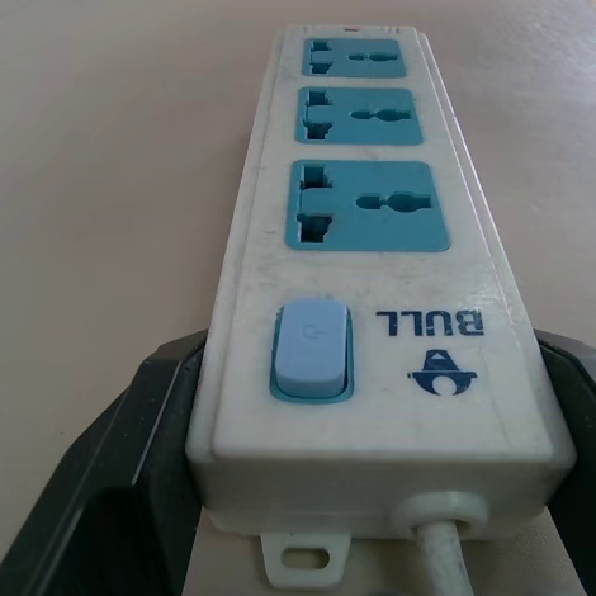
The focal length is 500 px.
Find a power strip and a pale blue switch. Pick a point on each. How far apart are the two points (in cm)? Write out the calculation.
Power strip: pixel (374, 398), depth ≈ 7.7 cm
Pale blue switch: pixel (312, 335), depth ≈ 8.2 cm
Difference in the image plane ≈ 1.3 cm
Depth difference = 8.2 - 7.7 = 0.5 cm
Distance = √(difference in the image plane² + depth difference²) = √(1.3² + 0.5²) = 1.4 cm
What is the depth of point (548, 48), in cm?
25.1
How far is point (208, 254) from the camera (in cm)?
15.3
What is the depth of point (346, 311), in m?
0.087
